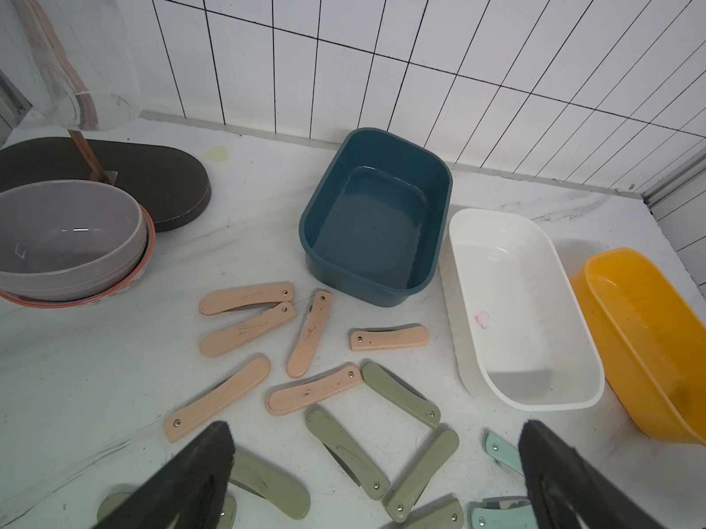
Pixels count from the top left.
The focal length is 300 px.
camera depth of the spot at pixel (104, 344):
11.7 inches
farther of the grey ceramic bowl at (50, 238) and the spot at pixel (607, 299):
the spot at pixel (607, 299)
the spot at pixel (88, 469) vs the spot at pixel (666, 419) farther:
the spot at pixel (666, 419)
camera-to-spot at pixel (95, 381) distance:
11.1 inches
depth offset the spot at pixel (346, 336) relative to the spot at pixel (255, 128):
-6.0 inches
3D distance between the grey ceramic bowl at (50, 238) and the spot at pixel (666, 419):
26.6 inches
